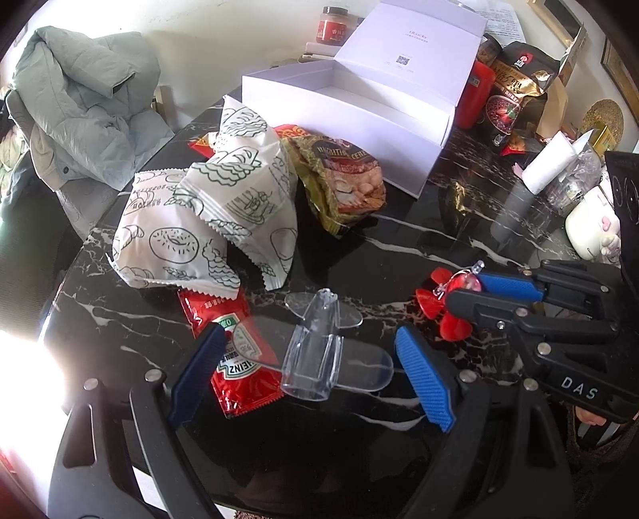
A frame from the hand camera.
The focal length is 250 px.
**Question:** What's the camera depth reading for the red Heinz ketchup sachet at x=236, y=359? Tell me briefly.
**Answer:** I'd say 4.3 inches.

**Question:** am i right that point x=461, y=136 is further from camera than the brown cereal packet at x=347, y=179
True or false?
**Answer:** true

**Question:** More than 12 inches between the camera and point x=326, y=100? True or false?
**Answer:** false

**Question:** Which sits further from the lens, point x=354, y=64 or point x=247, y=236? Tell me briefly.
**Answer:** Point x=354, y=64 is deeper.

